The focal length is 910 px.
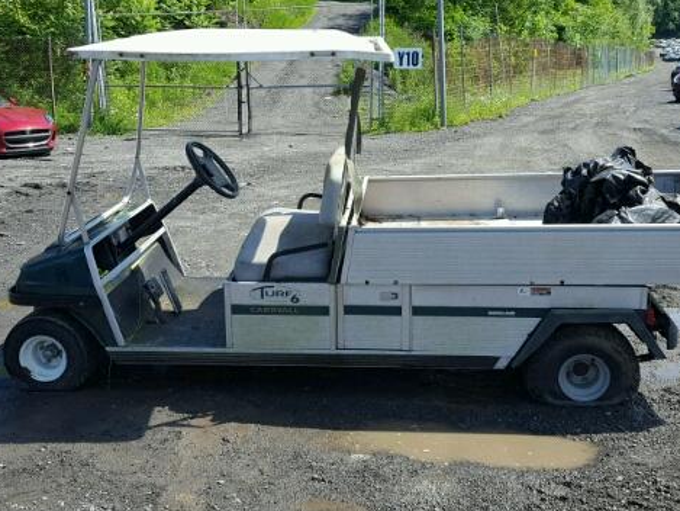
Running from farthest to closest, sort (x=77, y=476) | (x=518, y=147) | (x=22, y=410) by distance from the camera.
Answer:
(x=518, y=147) > (x=22, y=410) > (x=77, y=476)

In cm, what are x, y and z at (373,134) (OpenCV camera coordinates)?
(67, -244, 1823)

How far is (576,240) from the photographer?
499 cm

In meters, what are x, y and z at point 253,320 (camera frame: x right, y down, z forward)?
(-0.51, 0.38, 5.35)

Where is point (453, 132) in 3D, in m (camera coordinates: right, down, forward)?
(2.29, -2.48, 18.30)

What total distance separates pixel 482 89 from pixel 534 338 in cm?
1860

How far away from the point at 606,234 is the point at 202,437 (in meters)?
2.51

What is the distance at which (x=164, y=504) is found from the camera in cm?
443

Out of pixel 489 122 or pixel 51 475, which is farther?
pixel 489 122

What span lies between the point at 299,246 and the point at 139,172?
5.24 ft

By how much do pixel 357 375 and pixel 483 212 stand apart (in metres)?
1.69

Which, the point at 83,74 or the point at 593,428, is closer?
the point at 593,428

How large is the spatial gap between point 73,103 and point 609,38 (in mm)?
34813

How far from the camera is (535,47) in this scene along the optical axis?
28615 millimetres

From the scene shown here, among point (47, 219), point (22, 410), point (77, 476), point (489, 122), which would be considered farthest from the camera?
point (489, 122)

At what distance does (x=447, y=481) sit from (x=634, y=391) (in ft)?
4.86

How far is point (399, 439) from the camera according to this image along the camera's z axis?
16.7 feet

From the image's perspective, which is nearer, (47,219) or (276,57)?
(276,57)

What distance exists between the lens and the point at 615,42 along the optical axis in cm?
4779

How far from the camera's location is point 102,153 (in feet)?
51.5

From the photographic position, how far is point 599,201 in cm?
570

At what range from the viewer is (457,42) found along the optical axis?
22.7m

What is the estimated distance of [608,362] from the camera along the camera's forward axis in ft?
17.4
